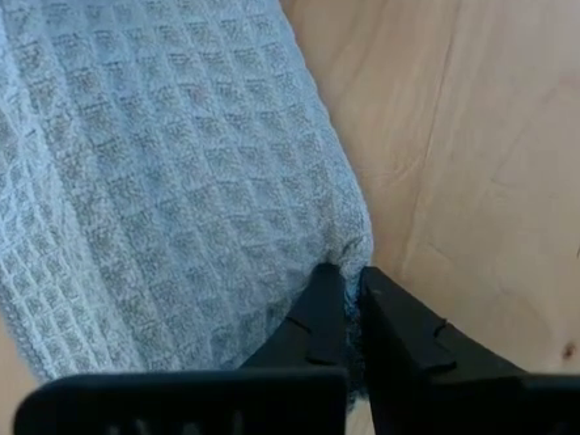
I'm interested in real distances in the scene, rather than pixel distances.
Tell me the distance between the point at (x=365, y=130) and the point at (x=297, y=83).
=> Around 1.9 cm.
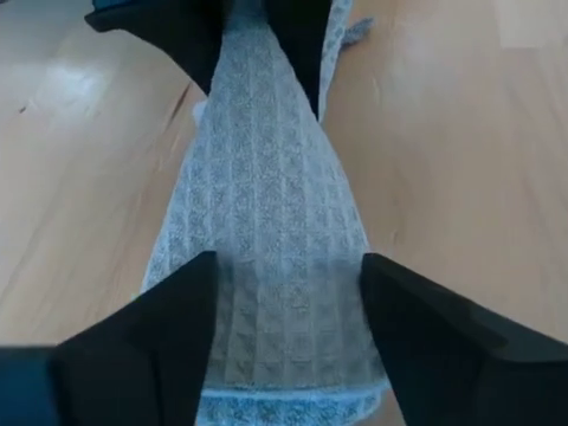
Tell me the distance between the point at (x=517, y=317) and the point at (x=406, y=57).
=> Around 12.3 cm.
